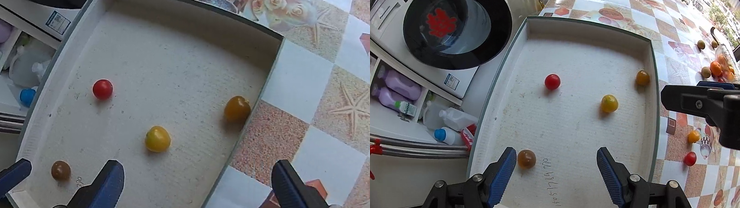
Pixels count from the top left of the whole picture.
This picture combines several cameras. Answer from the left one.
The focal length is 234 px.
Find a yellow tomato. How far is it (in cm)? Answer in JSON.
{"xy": [157, 139], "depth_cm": 18.8}
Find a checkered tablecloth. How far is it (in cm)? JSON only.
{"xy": [347, 56], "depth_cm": 18.6}
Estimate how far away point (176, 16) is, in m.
0.227
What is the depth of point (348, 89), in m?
0.182
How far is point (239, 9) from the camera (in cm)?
22.0
